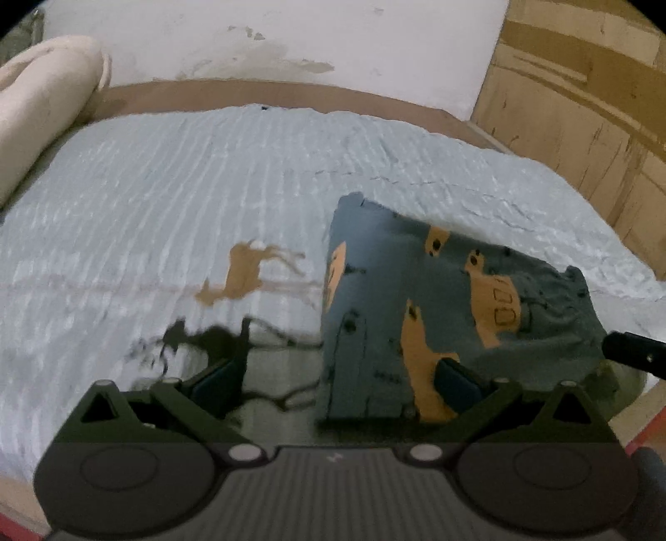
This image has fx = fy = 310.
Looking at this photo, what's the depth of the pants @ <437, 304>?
Roughly 19.1 cm from the viewpoint.
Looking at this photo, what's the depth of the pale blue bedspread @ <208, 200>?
Roughly 28.1 cm from the viewpoint.
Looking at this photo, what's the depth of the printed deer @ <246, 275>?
Roughly 21.3 cm from the viewpoint.
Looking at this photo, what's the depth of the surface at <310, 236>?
Roughly 25.8 cm from the viewpoint.
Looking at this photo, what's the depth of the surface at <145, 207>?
Roughly 26.1 cm from the viewpoint.
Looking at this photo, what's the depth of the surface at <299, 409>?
Roughly 14.3 cm from the viewpoint.
